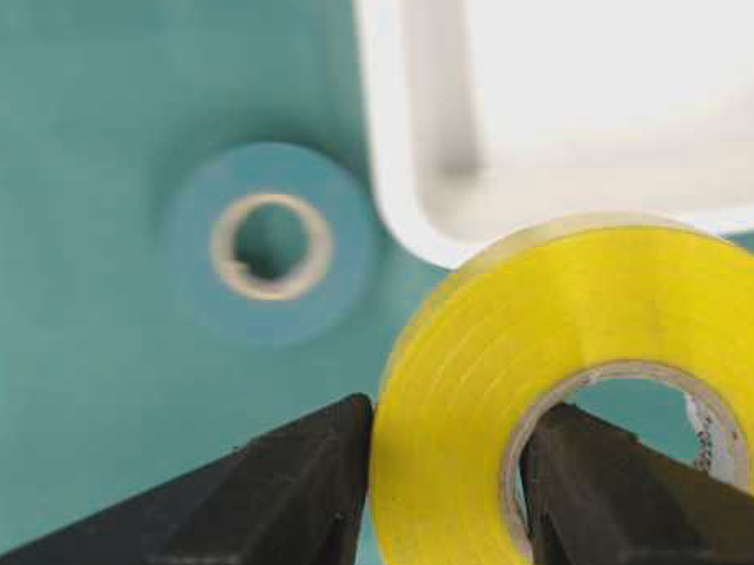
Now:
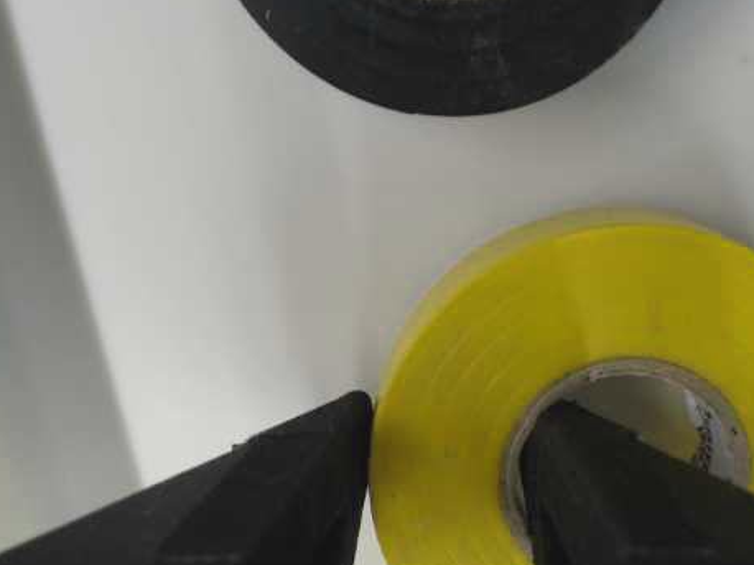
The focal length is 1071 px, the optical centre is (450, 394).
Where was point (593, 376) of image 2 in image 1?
moved
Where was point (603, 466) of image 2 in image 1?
on the gripper
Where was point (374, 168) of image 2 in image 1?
out of view
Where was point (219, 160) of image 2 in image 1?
out of view
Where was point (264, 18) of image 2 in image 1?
out of view
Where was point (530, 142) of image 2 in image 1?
out of view
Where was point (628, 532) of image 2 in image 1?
on the gripper
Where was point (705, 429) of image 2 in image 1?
moved
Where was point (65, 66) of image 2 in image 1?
out of view
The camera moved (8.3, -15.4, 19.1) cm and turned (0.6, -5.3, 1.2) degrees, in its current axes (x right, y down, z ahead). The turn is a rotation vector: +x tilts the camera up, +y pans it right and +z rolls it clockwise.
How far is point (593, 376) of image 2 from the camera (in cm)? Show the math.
In image 1: it moved, so can't triangulate
Depth: about 14.5 cm
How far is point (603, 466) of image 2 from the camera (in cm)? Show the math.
In image 1: it moves with the camera, so can't triangulate
Depth: about 11.6 cm
